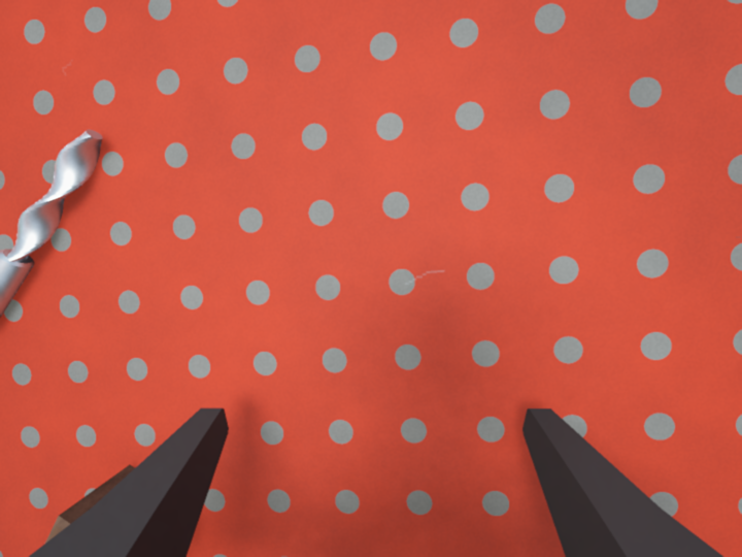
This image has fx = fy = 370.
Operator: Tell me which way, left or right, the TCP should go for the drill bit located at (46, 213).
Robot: left
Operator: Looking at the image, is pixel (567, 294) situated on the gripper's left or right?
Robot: right
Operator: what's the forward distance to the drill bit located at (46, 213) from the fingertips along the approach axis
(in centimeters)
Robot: 4
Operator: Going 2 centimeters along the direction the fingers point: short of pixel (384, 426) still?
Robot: No
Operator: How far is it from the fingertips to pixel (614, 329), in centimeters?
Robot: 8
